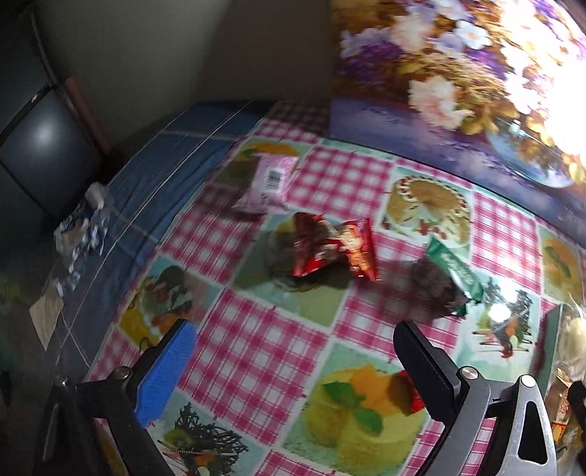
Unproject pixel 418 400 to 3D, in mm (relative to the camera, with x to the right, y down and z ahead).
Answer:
(113, 144, 161)

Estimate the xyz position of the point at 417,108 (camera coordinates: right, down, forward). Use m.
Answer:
(0.166, -0.177, 0.264)

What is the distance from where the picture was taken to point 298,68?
15.67 inches

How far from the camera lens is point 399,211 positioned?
273 mm

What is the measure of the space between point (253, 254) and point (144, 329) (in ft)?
0.546

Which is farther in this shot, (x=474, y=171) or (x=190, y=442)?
(x=474, y=171)

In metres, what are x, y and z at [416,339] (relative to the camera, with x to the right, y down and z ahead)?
(0.052, 0.042, 0.086)

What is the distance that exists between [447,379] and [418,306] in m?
0.169

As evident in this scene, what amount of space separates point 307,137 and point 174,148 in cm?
28.0

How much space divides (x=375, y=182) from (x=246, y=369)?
26.9 centimetres

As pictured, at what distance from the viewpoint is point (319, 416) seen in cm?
17.2

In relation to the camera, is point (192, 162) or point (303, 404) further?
point (192, 162)

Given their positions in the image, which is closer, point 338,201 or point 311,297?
point 311,297

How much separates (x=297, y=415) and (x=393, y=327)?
121 millimetres

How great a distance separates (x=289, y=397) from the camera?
0.609 ft

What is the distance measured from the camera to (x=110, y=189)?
1.374 ft

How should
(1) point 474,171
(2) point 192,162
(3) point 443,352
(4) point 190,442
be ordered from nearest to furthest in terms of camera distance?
(3) point 443,352
(4) point 190,442
(1) point 474,171
(2) point 192,162

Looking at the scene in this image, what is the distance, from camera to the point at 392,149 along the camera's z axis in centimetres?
32.3

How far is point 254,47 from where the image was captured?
39.0 cm

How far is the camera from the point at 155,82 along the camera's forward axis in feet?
1.819

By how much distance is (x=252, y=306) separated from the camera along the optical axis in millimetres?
239

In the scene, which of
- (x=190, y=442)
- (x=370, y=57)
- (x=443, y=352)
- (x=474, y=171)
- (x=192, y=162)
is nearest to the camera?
(x=443, y=352)

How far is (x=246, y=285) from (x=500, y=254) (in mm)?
308
